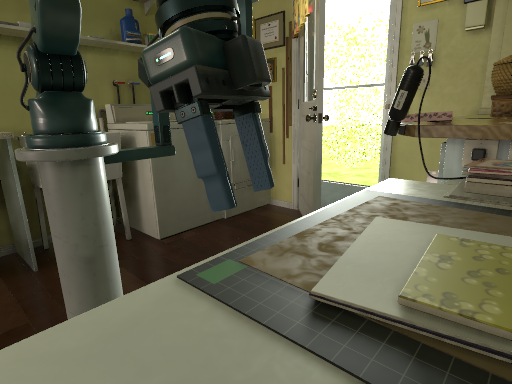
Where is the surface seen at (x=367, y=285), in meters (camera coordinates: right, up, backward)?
(0.128, -0.107, -0.362)

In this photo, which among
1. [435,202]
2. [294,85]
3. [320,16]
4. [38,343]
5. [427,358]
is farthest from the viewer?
[294,85]

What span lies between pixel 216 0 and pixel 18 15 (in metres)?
2.788

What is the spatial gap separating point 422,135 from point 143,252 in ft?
6.539

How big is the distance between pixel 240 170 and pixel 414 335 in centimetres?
274.3

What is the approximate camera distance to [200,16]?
9.29 inches

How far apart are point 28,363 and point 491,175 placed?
891mm

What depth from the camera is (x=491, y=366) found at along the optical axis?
0.257m

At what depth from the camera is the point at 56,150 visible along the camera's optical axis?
1.804ft

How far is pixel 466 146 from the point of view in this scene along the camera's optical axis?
954 mm

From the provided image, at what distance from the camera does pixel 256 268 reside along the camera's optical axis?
0.430 metres

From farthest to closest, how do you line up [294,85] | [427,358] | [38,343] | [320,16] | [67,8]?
[294,85] > [320,16] > [67,8] > [38,343] > [427,358]

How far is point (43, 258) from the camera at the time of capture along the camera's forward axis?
2.272 meters

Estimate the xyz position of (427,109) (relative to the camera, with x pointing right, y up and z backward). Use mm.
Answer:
(1234, 593, -2273)

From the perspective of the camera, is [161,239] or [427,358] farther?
[161,239]

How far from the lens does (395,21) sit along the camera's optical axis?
2.289 meters

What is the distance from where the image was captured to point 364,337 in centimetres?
29.6

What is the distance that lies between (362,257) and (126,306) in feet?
0.998

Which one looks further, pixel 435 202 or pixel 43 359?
pixel 435 202

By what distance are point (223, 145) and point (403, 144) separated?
1476 mm

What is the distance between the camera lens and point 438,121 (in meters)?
1.162

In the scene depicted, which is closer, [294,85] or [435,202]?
[435,202]

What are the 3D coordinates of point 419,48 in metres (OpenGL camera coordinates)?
(1.151, 1.010, -2.225)
